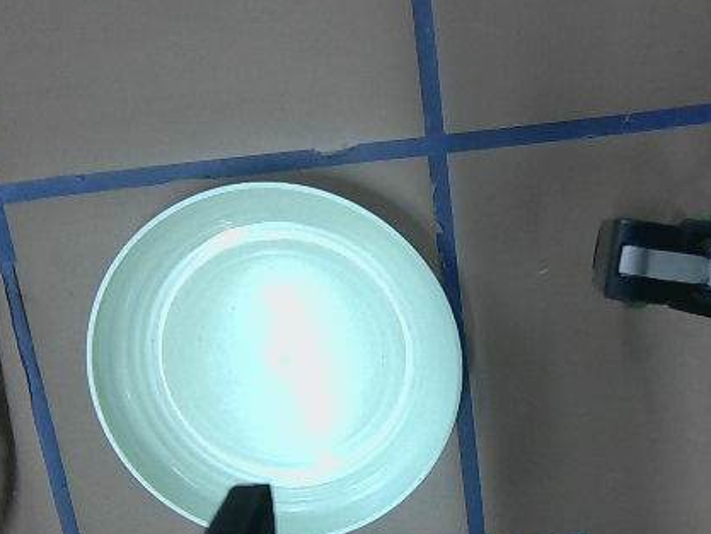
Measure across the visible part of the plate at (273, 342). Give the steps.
Real size ~ 19.7 cm
Edges: (91, 321), (458, 399)
Size in the image = sqrt((458 - 91)**2 + (399 - 321)**2) = 375 px
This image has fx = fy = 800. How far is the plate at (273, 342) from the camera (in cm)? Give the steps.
Depth = focal length * real size / size in the image = 800 * 19.7 / 375 = 42.0 cm
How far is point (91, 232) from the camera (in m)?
0.428
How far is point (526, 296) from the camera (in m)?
0.436
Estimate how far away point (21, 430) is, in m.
0.456
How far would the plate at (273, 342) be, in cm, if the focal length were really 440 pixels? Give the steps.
Depth = focal length * real size / size in the image = 440 * 19.7 / 375 = 23.1 cm
